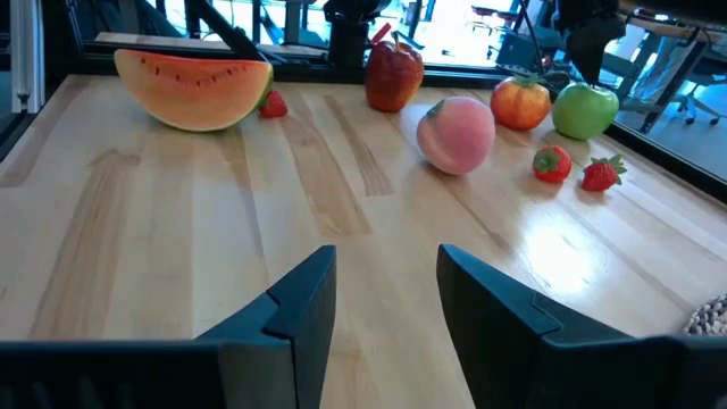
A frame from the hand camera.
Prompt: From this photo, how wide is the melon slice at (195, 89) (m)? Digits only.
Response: 0.068

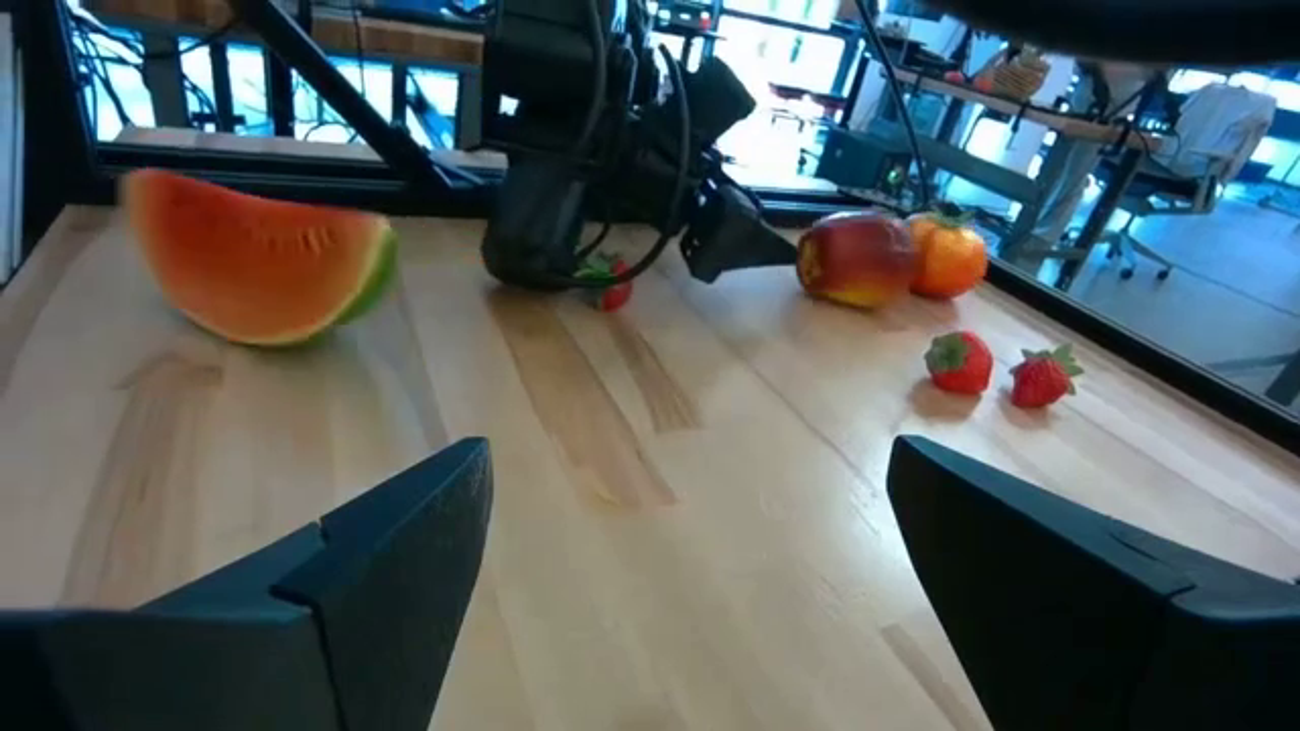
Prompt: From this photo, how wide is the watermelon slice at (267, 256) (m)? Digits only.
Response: 0.070

